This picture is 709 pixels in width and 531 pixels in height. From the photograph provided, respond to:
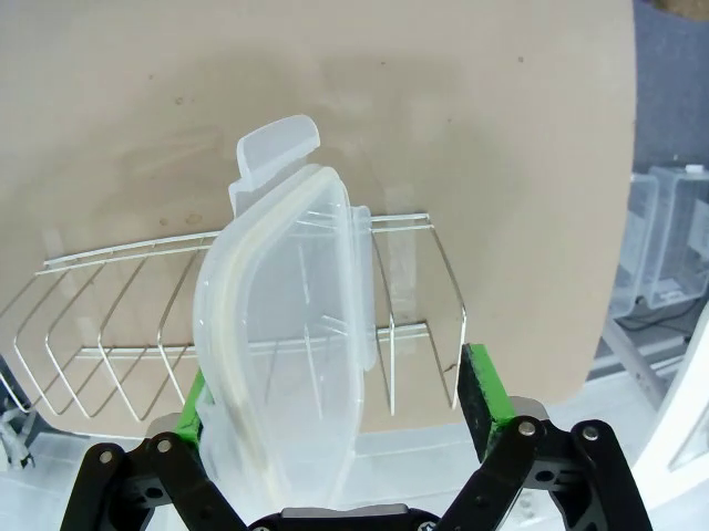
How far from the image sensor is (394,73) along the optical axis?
0.212 metres

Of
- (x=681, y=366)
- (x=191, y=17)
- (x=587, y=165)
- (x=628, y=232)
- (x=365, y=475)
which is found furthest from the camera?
(x=365, y=475)

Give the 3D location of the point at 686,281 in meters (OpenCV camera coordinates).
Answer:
(1.400, 0.032, 1.284)

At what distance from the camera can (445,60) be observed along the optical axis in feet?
0.685

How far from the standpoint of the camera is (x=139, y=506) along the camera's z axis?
3.42 inches

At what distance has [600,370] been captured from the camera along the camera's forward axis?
5.197ft

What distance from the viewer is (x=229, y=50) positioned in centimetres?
20.1

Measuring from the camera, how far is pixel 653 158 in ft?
3.577

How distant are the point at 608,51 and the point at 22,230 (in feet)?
1.487

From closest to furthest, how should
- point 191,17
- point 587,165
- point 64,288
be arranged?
point 191,17, point 587,165, point 64,288

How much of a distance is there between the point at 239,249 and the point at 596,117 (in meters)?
0.246

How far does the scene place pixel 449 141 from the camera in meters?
0.232

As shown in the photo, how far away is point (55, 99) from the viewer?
0.201 metres

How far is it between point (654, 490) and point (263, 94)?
0.853 metres

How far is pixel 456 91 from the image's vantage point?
218 mm

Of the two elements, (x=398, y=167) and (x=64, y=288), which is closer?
(x=398, y=167)

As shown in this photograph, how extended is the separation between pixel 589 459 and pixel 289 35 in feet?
0.776

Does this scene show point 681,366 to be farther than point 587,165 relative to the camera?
Yes

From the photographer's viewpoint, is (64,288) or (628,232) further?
(628,232)

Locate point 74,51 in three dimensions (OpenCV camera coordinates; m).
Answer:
(-0.182, -0.145, 0.187)

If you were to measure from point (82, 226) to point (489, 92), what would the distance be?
292mm

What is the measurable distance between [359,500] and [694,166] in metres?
1.681

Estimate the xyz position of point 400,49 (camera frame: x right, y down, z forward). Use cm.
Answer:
(2.7, -12.9, 20.6)
